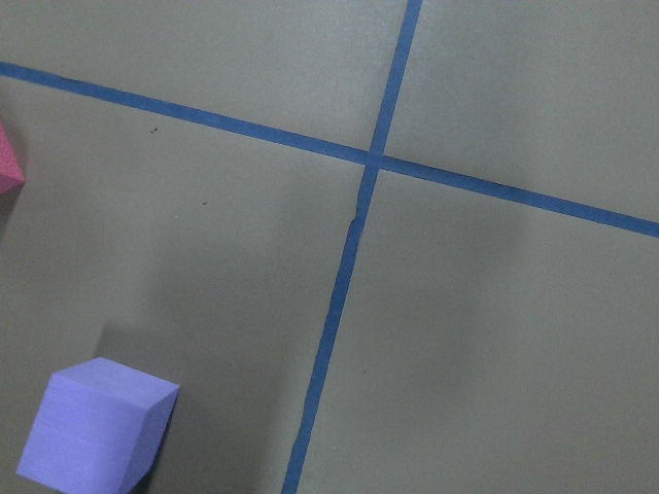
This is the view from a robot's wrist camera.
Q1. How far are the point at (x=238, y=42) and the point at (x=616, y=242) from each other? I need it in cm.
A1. 30.4 centimetres

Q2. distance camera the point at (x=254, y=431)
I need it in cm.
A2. 32.7 centimetres

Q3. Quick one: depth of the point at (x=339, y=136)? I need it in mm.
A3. 340 millimetres

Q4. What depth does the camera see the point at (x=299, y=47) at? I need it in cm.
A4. 34.4 centimetres

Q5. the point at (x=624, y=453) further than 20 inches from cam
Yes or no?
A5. No

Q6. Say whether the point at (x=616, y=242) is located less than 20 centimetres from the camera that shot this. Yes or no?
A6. No

